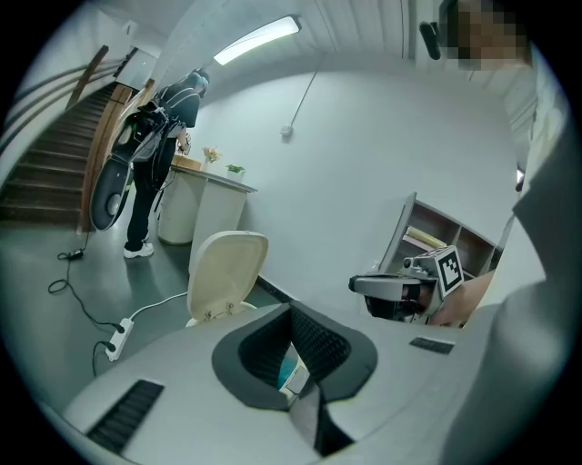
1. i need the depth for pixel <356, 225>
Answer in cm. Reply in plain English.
Pixel <356, 225> lies at roughly 83.7cm from the camera.
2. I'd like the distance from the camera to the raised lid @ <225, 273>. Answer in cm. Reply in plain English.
From the viewpoint of this photo, the raised lid @ <225, 273> is 29.8cm away.
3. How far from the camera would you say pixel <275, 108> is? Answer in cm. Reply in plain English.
Looking through the camera, pixel <275, 108> is about 113.4cm away.
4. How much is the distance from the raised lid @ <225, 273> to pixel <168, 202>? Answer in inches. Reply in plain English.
The distance from the raised lid @ <225, 273> to pixel <168, 202> is 52.3in.
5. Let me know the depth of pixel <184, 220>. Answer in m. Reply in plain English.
In camera coordinates, pixel <184, 220> has a depth of 1.170m.
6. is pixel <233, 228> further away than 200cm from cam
No.
